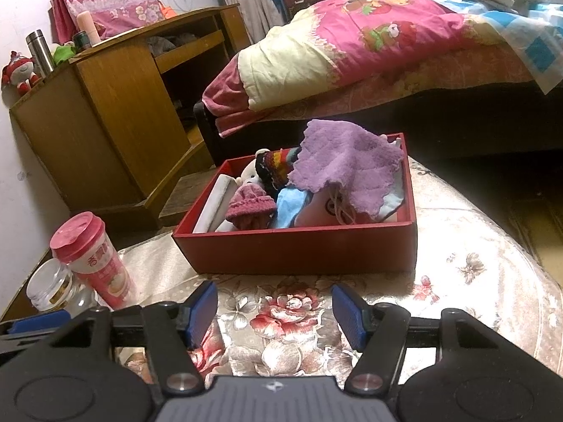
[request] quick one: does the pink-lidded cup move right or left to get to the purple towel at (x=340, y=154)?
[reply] Right.
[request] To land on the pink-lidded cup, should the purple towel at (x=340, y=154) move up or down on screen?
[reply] Down.
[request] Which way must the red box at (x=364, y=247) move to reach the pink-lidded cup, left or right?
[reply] Left.
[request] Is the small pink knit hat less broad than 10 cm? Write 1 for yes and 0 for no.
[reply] 1
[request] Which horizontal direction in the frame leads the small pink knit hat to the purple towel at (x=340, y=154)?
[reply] Right.
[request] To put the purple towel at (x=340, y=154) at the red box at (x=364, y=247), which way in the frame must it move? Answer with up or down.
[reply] Down.
